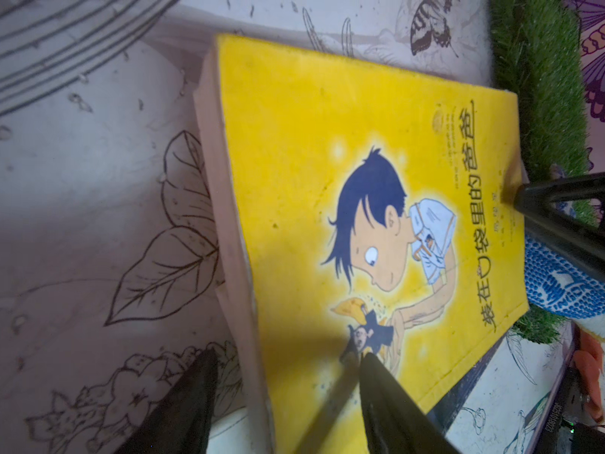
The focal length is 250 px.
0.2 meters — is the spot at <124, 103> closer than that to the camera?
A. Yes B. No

A

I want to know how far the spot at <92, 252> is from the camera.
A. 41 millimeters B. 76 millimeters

B

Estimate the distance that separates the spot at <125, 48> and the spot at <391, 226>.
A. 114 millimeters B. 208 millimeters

A

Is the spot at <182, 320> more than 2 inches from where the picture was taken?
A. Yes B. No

A

